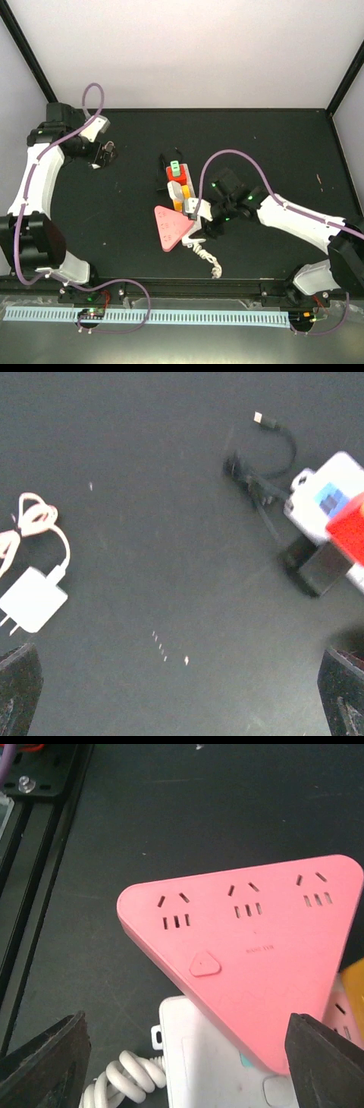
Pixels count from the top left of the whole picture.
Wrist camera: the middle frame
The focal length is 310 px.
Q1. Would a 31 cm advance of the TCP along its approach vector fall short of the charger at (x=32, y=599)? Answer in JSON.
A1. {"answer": false}

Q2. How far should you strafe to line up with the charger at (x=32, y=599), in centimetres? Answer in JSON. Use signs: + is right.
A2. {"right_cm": -13.4}

